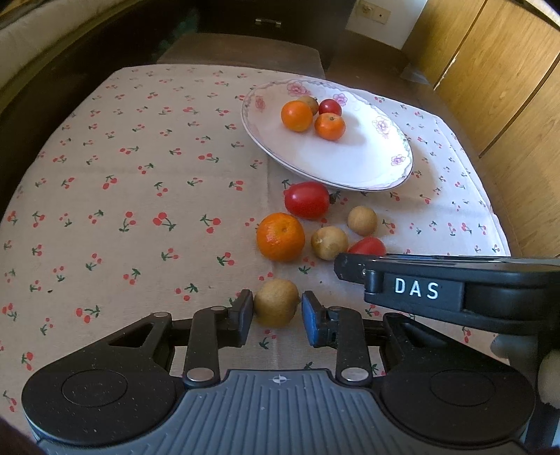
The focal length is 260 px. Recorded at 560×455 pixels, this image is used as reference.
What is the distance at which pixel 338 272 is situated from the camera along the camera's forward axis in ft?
0.591

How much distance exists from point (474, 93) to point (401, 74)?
1.849 ft

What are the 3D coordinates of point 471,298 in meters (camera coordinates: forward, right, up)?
(0.067, 0.063, -0.020)

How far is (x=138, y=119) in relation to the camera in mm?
237

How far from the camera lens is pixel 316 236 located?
193 mm

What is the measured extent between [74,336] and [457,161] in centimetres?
49.5

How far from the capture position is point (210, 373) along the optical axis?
0.201ft

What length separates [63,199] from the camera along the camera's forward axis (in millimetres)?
169

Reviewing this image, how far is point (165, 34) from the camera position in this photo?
0.505m

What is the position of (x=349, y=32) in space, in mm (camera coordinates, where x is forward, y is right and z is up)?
(989, 351, 1029)

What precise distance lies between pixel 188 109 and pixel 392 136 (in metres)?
0.237

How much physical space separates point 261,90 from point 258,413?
0.287m

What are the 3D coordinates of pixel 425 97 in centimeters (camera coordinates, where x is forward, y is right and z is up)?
(92.6, 65.5, 63.1)

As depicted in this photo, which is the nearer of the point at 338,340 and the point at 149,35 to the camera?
the point at 338,340

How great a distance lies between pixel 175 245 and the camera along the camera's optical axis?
0.589 ft

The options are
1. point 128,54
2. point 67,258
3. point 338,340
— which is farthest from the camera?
point 128,54

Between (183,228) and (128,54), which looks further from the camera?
(128,54)

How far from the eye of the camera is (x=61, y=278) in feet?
0.465

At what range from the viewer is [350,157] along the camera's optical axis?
262 mm

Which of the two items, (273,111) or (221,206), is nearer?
(221,206)

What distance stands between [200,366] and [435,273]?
8.2 cm

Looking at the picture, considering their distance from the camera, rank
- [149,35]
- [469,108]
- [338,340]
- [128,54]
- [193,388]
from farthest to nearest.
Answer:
[469,108] → [149,35] → [128,54] → [338,340] → [193,388]

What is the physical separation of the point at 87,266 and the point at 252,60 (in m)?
0.377
